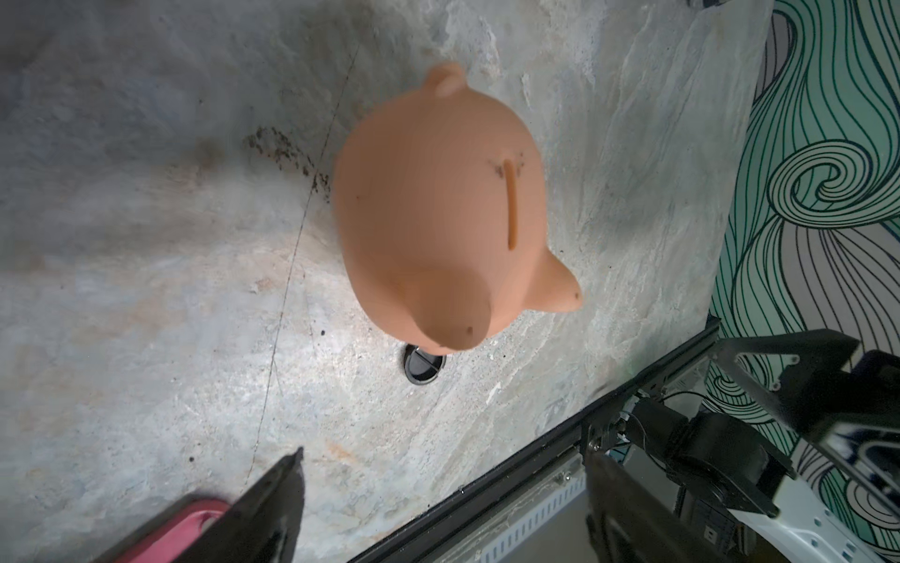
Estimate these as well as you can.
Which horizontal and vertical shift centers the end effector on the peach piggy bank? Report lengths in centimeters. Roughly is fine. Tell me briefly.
The move is 0 centimetres to the left and 6 centimetres up.
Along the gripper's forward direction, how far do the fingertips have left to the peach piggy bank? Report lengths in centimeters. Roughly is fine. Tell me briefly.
5 centimetres from the fingertips.
